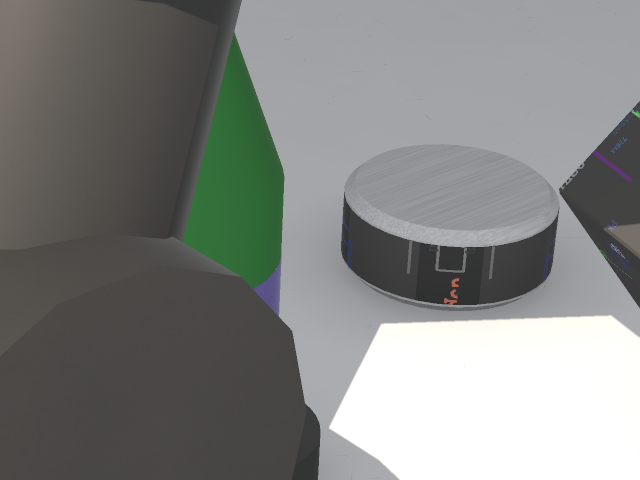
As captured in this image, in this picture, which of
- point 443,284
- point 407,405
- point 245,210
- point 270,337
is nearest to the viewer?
point 270,337

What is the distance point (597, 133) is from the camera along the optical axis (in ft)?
2.75

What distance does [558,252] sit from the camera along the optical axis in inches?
28.74

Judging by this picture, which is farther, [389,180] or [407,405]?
[389,180]

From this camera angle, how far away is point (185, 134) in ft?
0.94

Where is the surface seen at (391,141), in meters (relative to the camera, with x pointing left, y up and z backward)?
(-0.033, 0.045, -0.819)

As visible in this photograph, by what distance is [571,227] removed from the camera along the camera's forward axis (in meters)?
0.75

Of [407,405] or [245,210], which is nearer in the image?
[245,210]

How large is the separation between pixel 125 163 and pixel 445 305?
1.340 feet

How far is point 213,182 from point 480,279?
252 mm

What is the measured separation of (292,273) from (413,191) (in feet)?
0.19

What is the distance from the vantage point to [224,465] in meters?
0.30

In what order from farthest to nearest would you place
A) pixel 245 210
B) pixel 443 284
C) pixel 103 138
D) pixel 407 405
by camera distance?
pixel 443 284 → pixel 407 405 → pixel 245 210 → pixel 103 138

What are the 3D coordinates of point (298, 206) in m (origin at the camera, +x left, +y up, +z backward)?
(0.009, 0.014, -0.756)

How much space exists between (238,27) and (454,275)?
1.015ft

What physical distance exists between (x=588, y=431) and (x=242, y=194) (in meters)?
0.22

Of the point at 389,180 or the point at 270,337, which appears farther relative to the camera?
the point at 389,180

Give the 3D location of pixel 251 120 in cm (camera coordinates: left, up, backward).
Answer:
(1.7, 3.0, -44.7)

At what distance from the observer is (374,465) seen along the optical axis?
1.936 ft

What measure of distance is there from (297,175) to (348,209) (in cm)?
9.4

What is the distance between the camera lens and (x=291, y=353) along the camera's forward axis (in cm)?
30.4

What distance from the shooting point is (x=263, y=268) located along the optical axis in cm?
45.9

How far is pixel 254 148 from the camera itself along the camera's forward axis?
0.45 m
